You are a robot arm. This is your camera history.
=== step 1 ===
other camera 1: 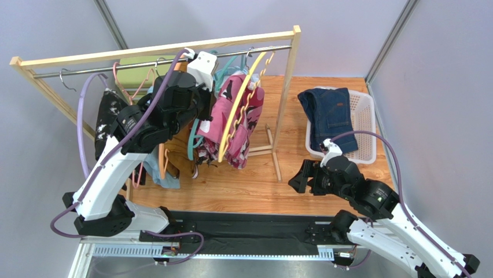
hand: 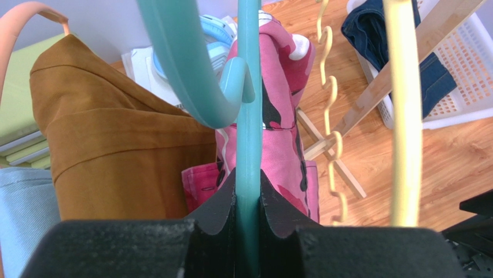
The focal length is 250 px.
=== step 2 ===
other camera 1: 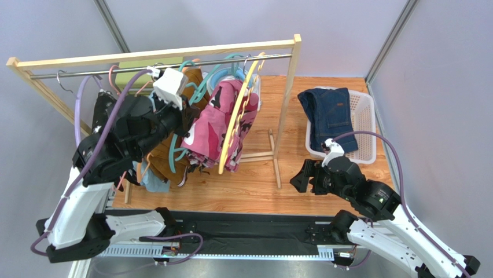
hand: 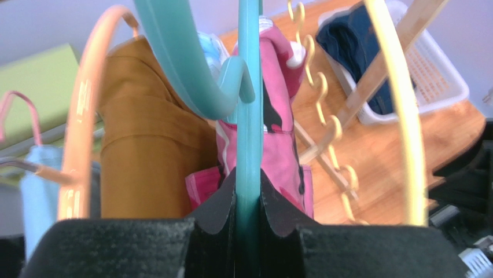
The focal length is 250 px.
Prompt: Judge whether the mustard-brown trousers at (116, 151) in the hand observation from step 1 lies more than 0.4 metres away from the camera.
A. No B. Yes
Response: A

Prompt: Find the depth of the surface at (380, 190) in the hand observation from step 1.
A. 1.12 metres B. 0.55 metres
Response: B

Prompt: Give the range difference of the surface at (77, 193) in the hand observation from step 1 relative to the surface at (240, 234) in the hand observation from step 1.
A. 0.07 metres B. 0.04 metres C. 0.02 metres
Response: A

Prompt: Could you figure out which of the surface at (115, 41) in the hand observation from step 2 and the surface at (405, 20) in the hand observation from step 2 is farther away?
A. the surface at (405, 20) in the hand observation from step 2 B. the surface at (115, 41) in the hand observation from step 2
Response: B

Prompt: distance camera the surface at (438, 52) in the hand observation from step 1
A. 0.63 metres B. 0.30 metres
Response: A

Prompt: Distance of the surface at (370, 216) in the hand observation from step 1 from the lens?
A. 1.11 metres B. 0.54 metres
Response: B

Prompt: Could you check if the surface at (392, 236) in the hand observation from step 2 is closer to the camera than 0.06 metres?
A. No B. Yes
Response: B

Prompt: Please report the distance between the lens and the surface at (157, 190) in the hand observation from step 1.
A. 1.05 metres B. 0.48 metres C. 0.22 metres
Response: C

